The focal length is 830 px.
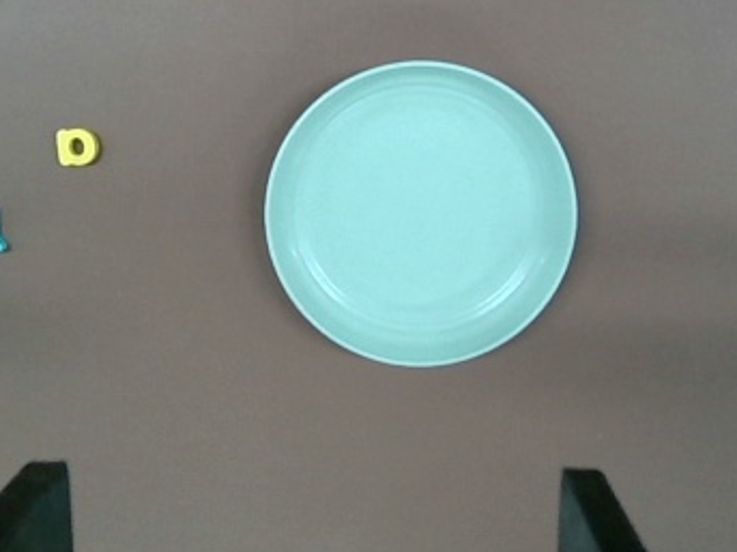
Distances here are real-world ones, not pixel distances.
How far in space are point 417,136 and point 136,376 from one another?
258 mm

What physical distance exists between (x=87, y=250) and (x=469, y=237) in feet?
0.85

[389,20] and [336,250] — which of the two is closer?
[389,20]

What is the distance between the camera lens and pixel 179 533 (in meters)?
0.62

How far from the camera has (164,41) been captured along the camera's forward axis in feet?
1.73

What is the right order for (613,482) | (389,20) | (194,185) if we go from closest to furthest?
(389,20) < (194,185) < (613,482)

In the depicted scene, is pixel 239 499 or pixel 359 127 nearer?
pixel 359 127

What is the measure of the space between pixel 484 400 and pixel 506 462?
0.162 feet

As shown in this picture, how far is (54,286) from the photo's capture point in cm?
57.6

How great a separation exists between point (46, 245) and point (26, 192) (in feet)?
0.13

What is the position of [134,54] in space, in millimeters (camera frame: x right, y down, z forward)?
(-153, -144, 531)

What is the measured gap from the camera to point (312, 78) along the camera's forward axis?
20.91 inches

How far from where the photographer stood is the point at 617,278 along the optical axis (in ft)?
1.84

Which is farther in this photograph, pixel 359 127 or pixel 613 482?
pixel 613 482

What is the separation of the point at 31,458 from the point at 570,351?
38.9 centimetres

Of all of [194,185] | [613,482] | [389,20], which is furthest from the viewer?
[613,482]

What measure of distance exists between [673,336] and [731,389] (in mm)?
57

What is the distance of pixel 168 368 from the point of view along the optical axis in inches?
23.23

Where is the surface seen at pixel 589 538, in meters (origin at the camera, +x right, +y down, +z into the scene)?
(0.033, 0.039, 0.130)

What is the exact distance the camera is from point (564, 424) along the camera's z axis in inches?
23.22

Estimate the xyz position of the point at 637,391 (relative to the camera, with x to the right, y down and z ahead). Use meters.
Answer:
(0.185, 0.079, 0.582)

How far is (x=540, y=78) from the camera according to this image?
1.727ft

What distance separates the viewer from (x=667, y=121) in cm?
53.1
